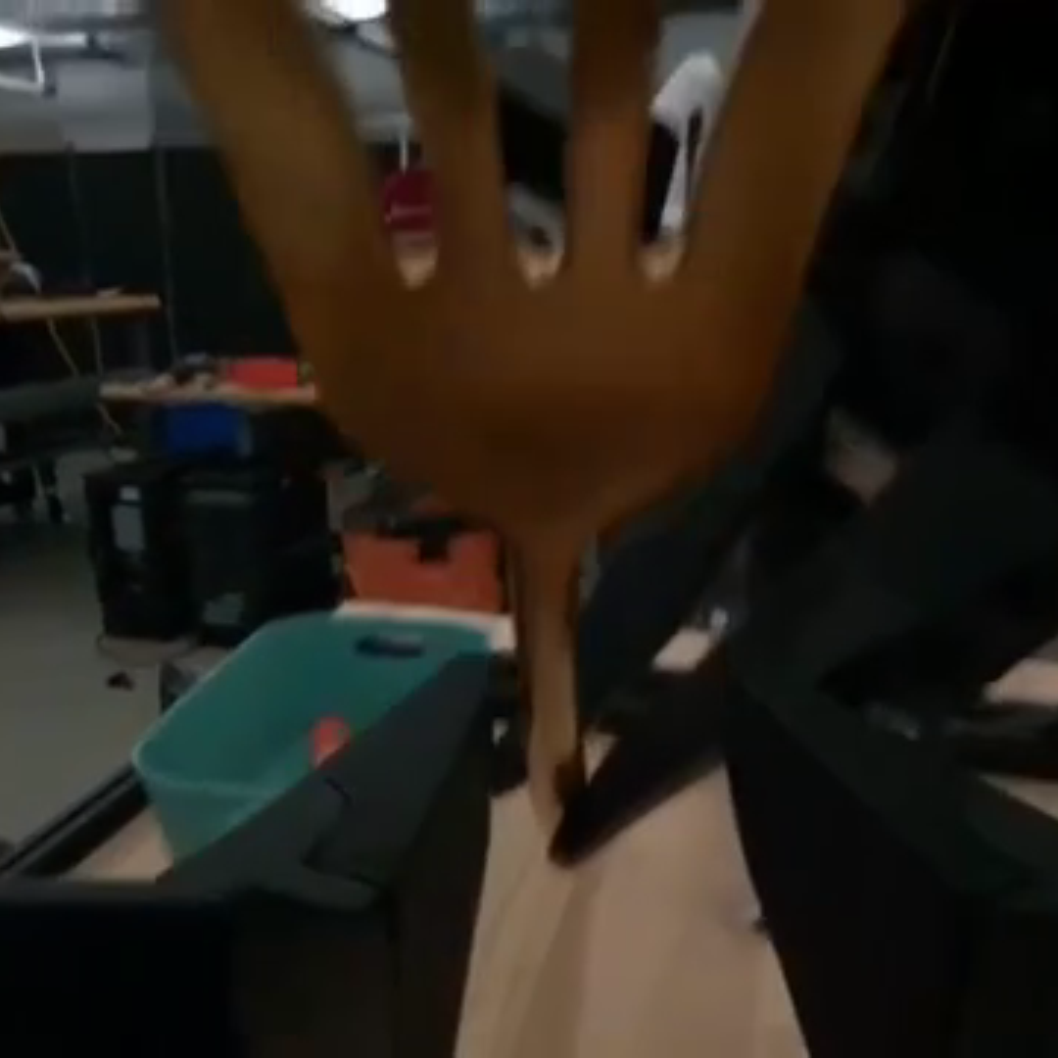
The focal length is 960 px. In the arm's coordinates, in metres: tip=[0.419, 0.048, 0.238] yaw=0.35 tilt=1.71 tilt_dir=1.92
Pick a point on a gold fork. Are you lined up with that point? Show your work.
Gold fork: at (542, 421)
Spot straight below the gripper: (626, 703)
Gap right in the picture ≈ -0.010 m
Gap up in the picture ≈ -0.007 m (measured in the arm's xy plane; from this camera angle, the point appears above the landing spot)
Picture right, in the arm's axes = (cos(yaw), sin(yaw)) = (cos(0.35), sin(0.35)) = (0.939, 0.343)
Picture up, in the arm's axes = (-sin(yaw), cos(yaw)) = (-0.343, 0.939)
Move = gap right * picture right + gap up * picture up = -0.010 * (0.939, 0.343) + (-0.007) * (-0.343, 0.939) = (-0.007, -0.010) m
Goal = tip + move = (0.419, 0.048) + (-0.007, -0.010) = (0.412, 0.038) m
Length of the move = sqrt((-0.007)^2 + (-0.010)^2) = 0.012 m
Lined up (within 0.02 m)? 0.012 < 0.02, so yes
